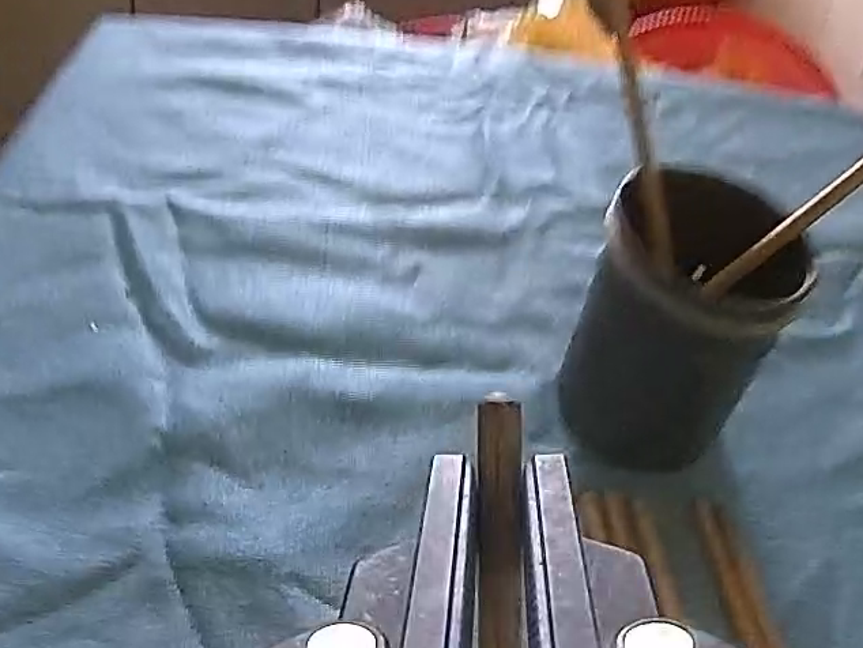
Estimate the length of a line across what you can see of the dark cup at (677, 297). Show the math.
Real size ~ 12.3 cm
Edge pixels: (583, 441), (748, 190)
Size in the image = sqrt((748 - 583)**2 + (441 - 190)**2) = 300 px
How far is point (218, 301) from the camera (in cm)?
36.9
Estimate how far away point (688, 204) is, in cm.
33.2
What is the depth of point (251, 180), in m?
0.442
